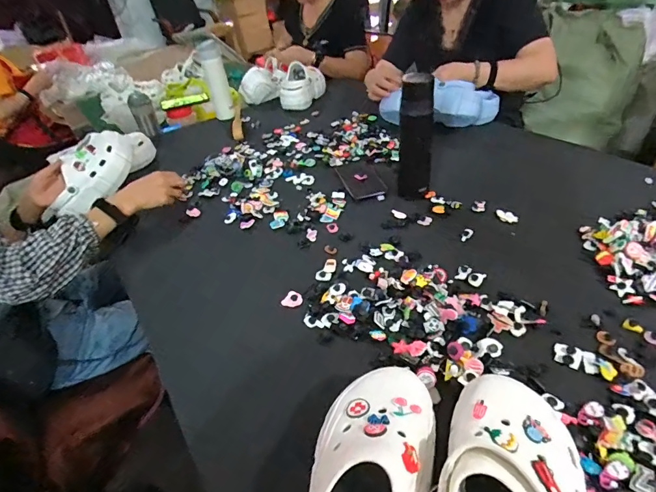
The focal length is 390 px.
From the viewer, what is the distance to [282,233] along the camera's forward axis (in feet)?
2.52

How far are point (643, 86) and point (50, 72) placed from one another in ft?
9.97

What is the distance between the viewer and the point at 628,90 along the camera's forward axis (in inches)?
75.64

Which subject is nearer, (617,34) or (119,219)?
(119,219)

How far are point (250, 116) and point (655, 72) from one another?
7.086 feet

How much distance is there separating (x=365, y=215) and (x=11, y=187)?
1544 millimetres

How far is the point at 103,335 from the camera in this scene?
944 millimetres

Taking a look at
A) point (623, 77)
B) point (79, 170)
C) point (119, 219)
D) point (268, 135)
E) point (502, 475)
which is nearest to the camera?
point (502, 475)

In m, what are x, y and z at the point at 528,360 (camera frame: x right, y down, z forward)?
(0.258, 0.147, 0.497)

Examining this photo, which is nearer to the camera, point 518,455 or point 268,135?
point 518,455

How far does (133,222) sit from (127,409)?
46.8 cm

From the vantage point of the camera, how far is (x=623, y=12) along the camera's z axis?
2065 mm

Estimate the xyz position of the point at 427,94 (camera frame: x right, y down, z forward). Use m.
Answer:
(0.178, -0.270, 0.691)

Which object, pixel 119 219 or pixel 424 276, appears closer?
pixel 424 276

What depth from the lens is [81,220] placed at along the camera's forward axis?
0.73 meters

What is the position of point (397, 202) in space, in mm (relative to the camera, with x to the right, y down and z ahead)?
(143, -91, 801)

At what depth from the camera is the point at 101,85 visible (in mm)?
2120

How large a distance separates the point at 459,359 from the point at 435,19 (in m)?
1.10

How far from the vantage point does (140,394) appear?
949 mm

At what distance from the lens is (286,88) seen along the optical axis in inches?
48.77

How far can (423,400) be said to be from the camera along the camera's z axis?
394 millimetres

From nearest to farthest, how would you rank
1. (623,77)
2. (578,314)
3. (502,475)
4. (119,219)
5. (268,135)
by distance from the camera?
1. (502,475)
2. (578,314)
3. (119,219)
4. (268,135)
5. (623,77)

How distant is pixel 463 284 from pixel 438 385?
18.6 centimetres
